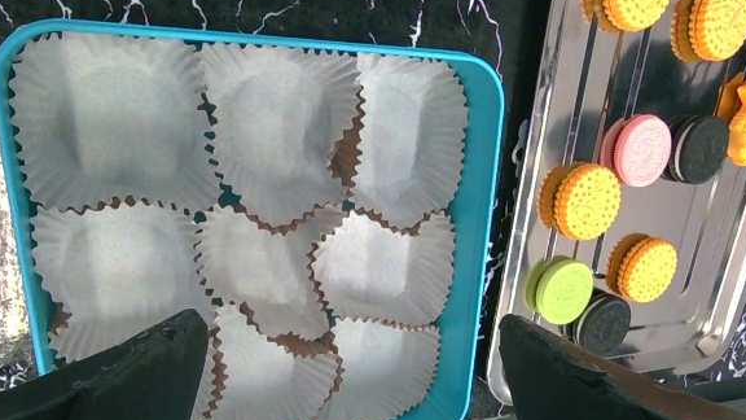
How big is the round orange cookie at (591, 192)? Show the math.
Actual size ≈ 4.7 cm
Opposite edges: (569, 236), (604, 167)
Size in the image = √((604 - 569)² + (236 - 167)²) = 77 px
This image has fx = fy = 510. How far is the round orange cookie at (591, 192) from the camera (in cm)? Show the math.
Distance = focal length × actual size / size in the image = 510 × 4.7 / 77 = 31.1 cm
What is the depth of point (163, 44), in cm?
18.9
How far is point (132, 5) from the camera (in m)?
0.199
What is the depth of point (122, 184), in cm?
20.1
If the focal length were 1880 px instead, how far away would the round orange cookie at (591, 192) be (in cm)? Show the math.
Distance = focal length × actual size / size in the image = 1880 × 4.7 / 77 = 114.8 cm
